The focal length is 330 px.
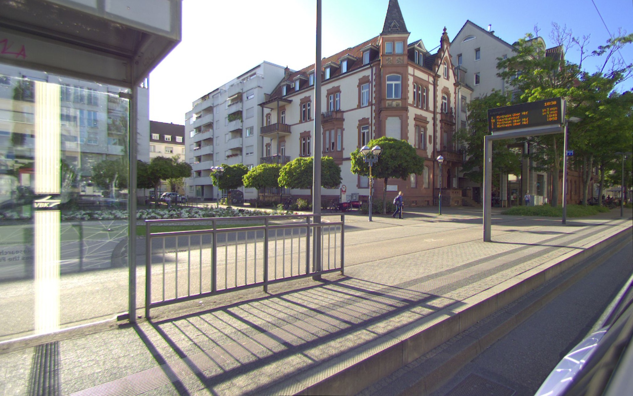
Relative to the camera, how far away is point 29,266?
6.85 meters

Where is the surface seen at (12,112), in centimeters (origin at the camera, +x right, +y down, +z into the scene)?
(-3522, -924, 3850)

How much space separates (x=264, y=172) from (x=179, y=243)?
24222 millimetres

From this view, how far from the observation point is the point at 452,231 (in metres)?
11.3

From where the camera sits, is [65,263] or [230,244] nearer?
[65,263]

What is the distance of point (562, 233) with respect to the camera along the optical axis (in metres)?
9.90

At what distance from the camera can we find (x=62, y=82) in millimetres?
2878

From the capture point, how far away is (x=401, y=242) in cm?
868

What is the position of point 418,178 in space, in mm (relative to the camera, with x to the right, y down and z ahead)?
(10541, -1476, 32373)

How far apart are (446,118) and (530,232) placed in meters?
26.6

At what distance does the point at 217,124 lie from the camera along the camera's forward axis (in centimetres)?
5849

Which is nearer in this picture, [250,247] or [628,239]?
[250,247]

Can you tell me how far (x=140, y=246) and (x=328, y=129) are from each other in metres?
28.7

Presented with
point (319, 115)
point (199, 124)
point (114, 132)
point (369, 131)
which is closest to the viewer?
point (319, 115)

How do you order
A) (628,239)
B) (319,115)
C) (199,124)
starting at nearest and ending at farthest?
(319,115)
(628,239)
(199,124)

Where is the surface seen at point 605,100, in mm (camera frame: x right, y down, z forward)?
(17512, -5370, 19526)

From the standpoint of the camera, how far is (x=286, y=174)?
28.9m

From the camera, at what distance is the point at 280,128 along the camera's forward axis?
40573 mm

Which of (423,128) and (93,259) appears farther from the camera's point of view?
(423,128)

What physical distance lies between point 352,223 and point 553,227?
25.7 ft

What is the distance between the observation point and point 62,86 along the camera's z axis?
9.53 feet

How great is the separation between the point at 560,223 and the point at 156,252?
50.3ft

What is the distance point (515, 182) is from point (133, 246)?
46407mm
